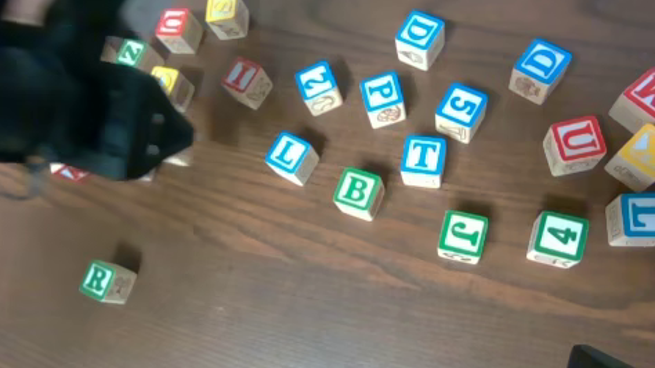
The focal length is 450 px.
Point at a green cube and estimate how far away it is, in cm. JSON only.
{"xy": [557, 241], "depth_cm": 30.1}
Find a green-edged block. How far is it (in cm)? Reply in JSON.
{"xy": [358, 195], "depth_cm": 34.4}
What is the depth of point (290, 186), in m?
0.40
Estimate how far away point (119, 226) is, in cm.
43.4
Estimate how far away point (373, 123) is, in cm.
37.9
